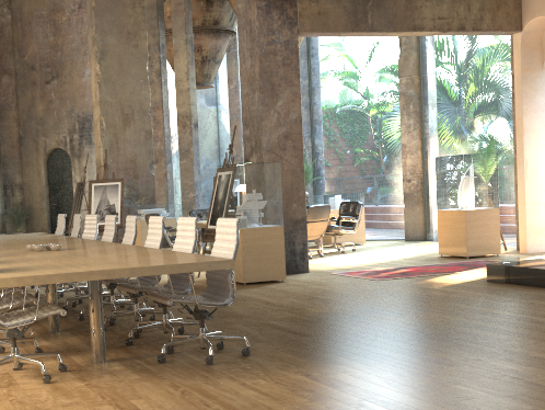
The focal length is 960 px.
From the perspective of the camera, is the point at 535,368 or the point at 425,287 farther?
the point at 425,287

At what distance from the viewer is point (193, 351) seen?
24.2ft

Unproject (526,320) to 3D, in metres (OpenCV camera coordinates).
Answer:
(2.12, 0.97, 8.29)

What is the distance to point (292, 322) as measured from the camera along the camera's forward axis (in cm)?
872

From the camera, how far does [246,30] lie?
13632mm

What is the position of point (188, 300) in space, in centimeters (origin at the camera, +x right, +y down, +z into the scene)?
(-59, 68, 680)

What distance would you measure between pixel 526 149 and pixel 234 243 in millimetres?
9144

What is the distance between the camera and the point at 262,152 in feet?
43.8

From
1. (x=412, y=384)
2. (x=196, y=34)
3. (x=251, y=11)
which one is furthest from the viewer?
(x=196, y=34)

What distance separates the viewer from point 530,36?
15.1 metres

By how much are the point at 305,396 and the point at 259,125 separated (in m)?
8.04

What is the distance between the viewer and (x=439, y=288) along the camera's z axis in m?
10.9

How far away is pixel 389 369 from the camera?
6.37 meters

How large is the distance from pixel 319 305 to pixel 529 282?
2.47 metres

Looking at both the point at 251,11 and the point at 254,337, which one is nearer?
the point at 254,337

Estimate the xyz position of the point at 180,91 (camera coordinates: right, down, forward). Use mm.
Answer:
(-1859, -2265, 19341)

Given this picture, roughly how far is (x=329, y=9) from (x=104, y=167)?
6213 millimetres

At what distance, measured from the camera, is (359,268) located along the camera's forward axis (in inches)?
550

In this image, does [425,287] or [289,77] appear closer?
[425,287]

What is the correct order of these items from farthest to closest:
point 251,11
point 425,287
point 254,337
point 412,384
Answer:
point 251,11
point 425,287
point 254,337
point 412,384

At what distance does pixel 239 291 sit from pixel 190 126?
8201 millimetres

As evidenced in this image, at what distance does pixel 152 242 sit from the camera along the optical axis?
8.87 m

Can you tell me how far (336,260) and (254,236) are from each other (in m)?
3.52
